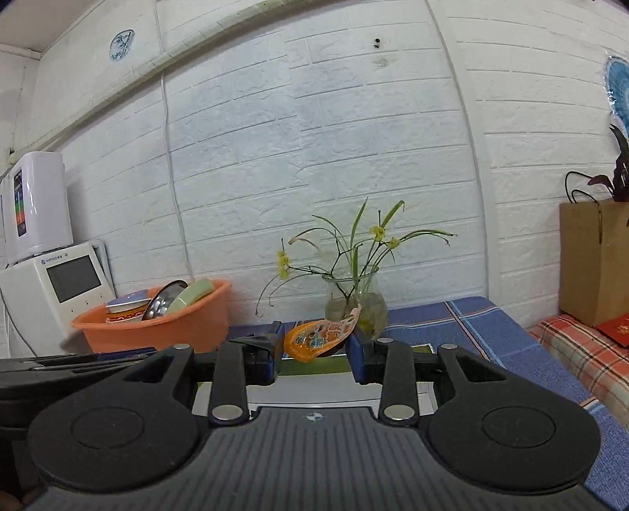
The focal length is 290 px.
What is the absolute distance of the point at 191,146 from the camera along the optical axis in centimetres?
59.4

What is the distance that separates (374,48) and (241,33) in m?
0.31

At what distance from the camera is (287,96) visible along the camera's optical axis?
54.4 centimetres

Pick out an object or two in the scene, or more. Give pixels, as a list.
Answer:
- brown paper bag [593, 267]
- orange snack packet [314, 337]

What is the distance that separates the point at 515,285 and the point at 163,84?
37.79 inches

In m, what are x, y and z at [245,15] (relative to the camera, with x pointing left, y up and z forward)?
(0.155, 0.529, 0.474)

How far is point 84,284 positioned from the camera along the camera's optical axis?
0.59 meters

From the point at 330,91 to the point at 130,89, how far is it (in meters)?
0.52

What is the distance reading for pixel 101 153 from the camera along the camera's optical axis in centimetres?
63.5

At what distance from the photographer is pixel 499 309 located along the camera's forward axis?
1.502 ft

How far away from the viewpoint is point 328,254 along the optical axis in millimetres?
591

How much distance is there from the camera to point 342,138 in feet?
1.79

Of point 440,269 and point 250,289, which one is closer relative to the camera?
point 440,269

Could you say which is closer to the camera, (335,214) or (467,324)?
(467,324)

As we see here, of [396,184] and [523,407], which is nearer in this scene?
[523,407]

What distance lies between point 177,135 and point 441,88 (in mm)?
596

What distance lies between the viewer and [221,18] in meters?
0.48

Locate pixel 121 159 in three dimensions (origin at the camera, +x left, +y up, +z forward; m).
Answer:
(0.518, 0.256, 0.627)
